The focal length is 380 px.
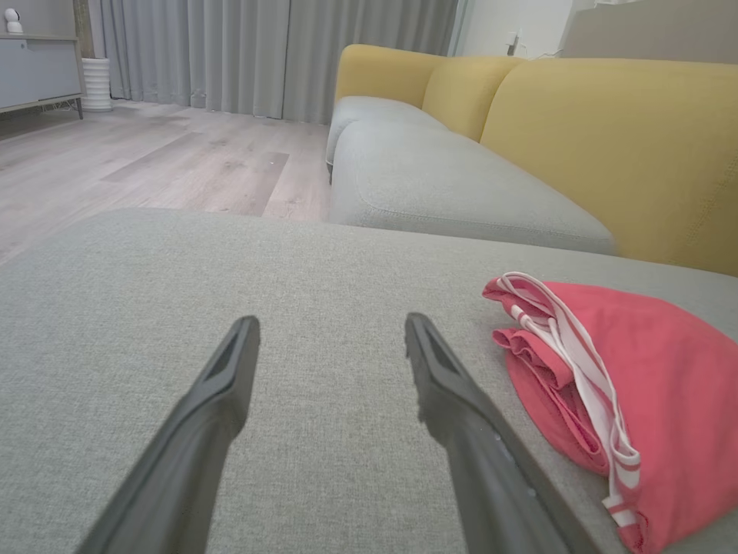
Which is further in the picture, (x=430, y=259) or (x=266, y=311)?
(x=430, y=259)

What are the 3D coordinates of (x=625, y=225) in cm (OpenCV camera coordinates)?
(54.0, -10.8, 84.3)

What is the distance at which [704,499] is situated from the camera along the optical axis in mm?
210

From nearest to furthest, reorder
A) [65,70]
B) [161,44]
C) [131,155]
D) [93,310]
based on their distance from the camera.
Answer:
[93,310], [131,155], [65,70], [161,44]

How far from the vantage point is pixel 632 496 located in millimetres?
196

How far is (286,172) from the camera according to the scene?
203.7 cm

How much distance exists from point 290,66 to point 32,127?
2158 mm

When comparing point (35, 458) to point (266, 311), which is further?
point (266, 311)

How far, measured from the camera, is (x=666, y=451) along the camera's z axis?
0.221 m

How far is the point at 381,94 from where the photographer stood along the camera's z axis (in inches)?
109.93

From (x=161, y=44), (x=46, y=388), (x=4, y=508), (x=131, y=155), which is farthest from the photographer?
(x=161, y=44)

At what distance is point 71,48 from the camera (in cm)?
226.2

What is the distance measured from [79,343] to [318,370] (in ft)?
0.551

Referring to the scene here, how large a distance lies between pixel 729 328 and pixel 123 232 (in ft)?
2.145

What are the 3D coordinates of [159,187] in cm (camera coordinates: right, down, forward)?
(-90.3, -39.0, 154.4)

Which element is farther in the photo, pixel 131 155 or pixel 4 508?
pixel 131 155

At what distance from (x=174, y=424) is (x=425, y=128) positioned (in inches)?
61.92

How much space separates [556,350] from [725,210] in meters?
0.675

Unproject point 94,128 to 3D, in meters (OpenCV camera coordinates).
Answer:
(-1.804, -0.983, 2.293)

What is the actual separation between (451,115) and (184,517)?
2.208 m

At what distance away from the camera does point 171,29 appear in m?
3.201

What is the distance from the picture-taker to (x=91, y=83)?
2640 mm

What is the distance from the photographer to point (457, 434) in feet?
0.249
